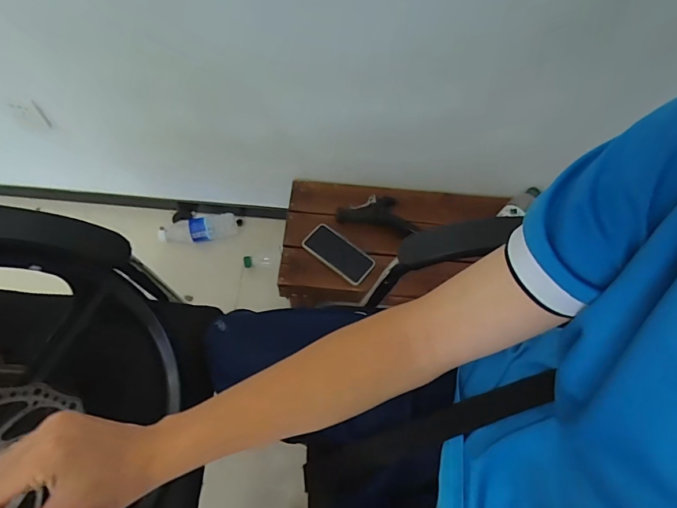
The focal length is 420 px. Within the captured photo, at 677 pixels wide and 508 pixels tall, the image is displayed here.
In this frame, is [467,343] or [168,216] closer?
[467,343]

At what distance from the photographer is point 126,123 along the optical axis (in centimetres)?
90.0

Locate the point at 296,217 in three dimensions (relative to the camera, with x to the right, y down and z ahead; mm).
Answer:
(-99, -86, 1004)

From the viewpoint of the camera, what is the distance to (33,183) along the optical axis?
1121mm

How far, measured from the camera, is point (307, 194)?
3.363 ft

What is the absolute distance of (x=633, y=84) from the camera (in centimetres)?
73.6

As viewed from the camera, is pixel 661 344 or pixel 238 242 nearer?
pixel 661 344

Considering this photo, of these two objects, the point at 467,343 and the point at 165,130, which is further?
the point at 165,130

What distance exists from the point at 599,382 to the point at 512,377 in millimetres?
185

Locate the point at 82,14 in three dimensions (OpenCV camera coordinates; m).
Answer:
(-0.385, -0.359, 0.634)

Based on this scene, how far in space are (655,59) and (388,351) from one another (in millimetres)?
686

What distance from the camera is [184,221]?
3.751 feet

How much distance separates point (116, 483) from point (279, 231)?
0.889m

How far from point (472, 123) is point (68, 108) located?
820mm

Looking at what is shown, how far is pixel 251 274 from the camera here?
3.662ft

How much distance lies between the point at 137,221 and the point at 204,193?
0.702ft

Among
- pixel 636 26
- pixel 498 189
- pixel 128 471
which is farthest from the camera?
pixel 498 189

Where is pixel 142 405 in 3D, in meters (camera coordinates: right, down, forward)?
(-0.275, 0.213, 0.593)

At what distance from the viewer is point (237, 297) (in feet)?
3.651

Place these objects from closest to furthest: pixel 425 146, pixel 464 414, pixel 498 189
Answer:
pixel 464 414, pixel 425 146, pixel 498 189

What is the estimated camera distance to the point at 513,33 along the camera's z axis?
56.9 cm

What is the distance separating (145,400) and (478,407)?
44.6cm

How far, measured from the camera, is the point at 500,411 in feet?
1.434
